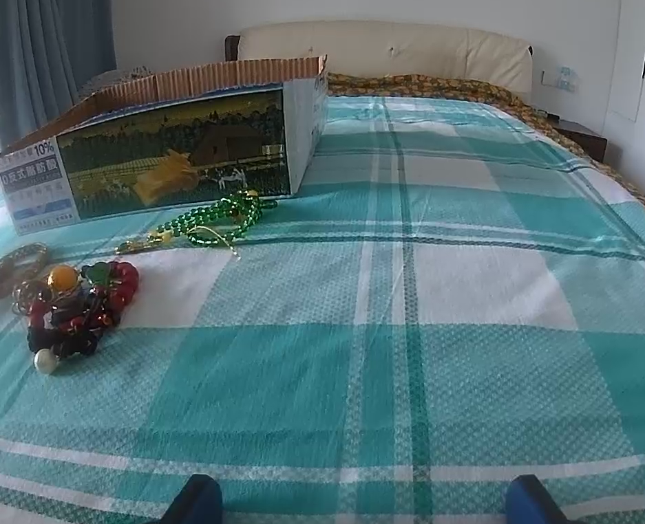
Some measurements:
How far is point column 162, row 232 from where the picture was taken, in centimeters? 26.7 cm.
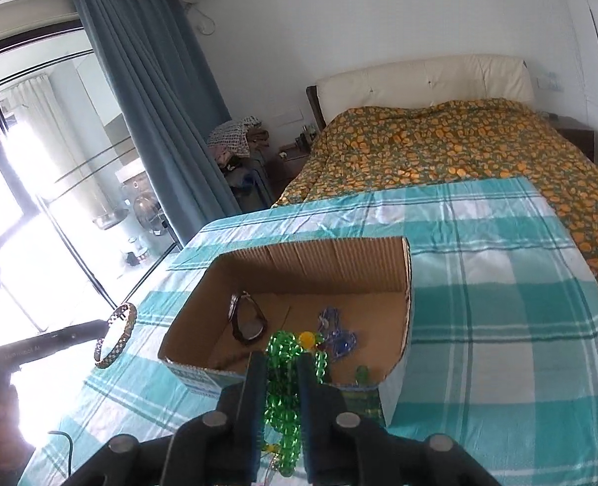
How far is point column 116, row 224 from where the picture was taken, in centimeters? 265.9 cm.
